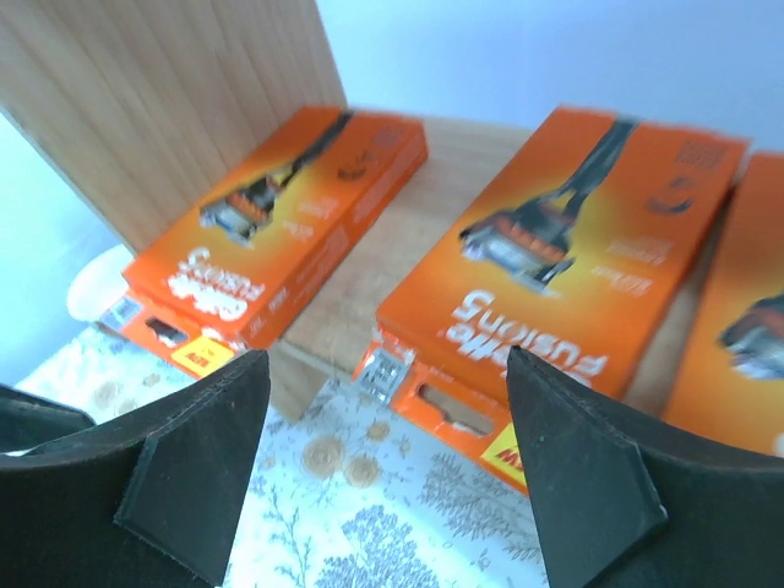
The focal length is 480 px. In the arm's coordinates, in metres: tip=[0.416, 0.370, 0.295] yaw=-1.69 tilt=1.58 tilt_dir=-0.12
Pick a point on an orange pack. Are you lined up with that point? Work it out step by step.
Orange pack: pixel (728, 392)
Going straight down, the gripper lands at: (475, 564)
Error right in the picture: about 0.108 m
Error up in the picture: about -0.002 m
Picture right, in the arm's axes = (cos(yaw), sin(yaw)) = (cos(-1.69), sin(-1.69)) = (-0.119, -0.993)
Picture up, in the arm's axes = (-sin(yaw), cos(yaw)) = (0.993, -0.119)
Move = error right * picture right + error up * picture up = 0.108 * (-0.119, -0.993) + (-0.002) * (0.993, -0.119) = (-0.015, -0.107) m
Goal = tip + move = (0.416, 0.370) + (-0.015, -0.107) = (0.401, 0.263) m
Length of the move = sqrt((-0.015)^2 + (-0.107)^2) = 0.108 m
Lined up (within 0.02 m)? 0.108 >= 0.02, so no
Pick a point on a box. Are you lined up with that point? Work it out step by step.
Box: pixel (222, 284)
Going straight down, the gripper lands at: (475, 564)
Error right in the picture: about -0.097 m
Error up in the picture: about 0.084 m
Picture right, in the arm's axes = (cos(yaw), sin(yaw)) = (cos(-1.69), sin(-1.69)) = (-0.119, -0.993)
Picture up, in the arm's axes = (-sin(yaw), cos(yaw)) = (0.993, -0.119)
Move = error right * picture right + error up * picture up = -0.097 * (-0.119, -0.993) + 0.084 * (0.993, -0.119) = (0.095, 0.086) m
Goal = tip + move = (0.416, 0.370) + (0.095, 0.086) = (0.511, 0.456) m
Length of the move = sqrt(0.095^2 + 0.086^2) = 0.128 m
Lined up (within 0.02 m)? 0.128 >= 0.02, so no
